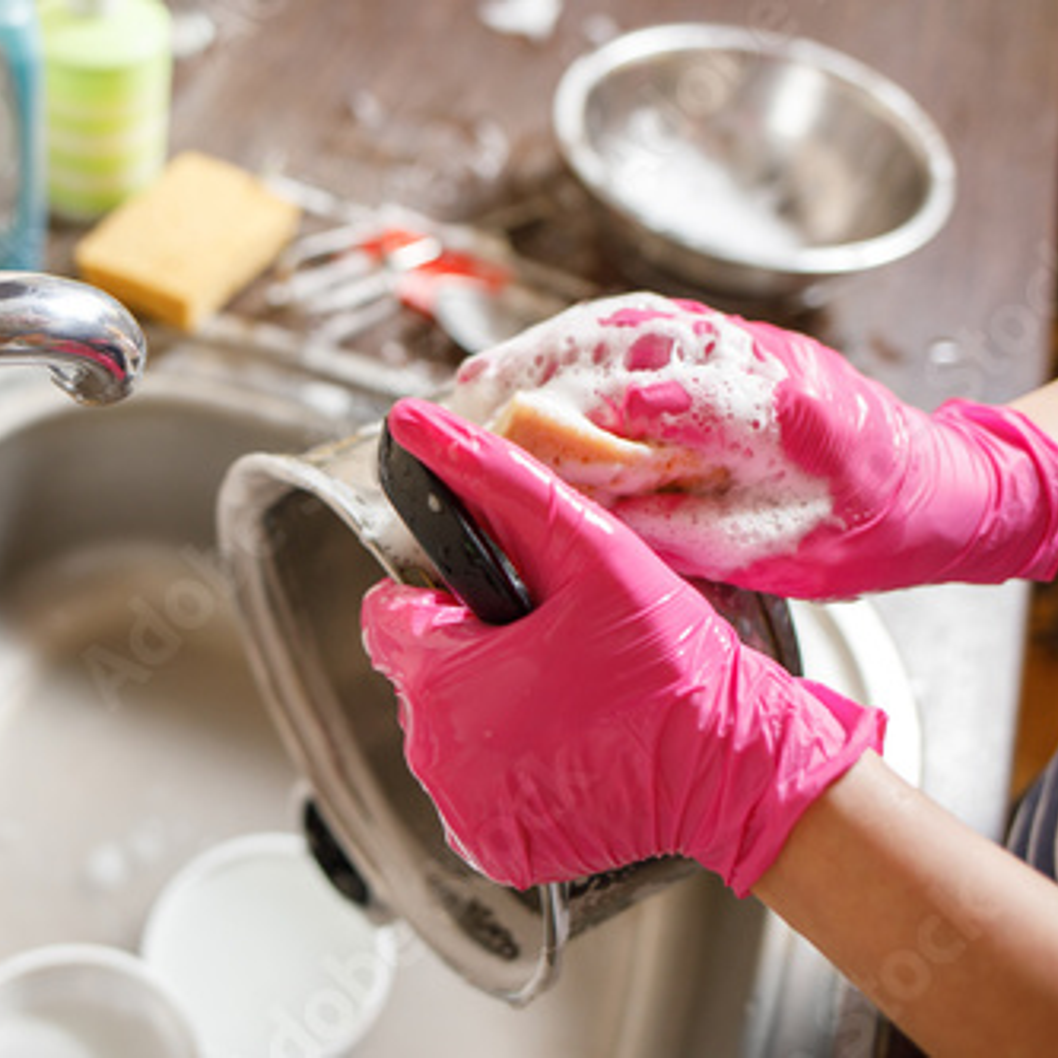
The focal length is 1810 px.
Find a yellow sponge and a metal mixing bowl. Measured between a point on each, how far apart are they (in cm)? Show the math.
Yellow sponge: pixel (189, 239), depth ~ 73.0 cm
Metal mixing bowl: pixel (751, 160), depth ~ 84.1 cm
Difference across the image ~ 25.9 cm
Depth difference = 84.1 - 73.0 = 11.1 cm
Distance = sqrt(difference across the image**2 + depth difference**2) = sqrt(25.9**2 + 11.1**2) = 28.2 cm
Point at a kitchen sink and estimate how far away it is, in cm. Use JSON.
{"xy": [77, 745], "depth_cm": 73.6}
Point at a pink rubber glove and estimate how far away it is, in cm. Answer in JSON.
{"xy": [792, 455], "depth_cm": 51.8}
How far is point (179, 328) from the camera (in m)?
0.725
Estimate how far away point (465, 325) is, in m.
0.732
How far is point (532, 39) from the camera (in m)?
0.890
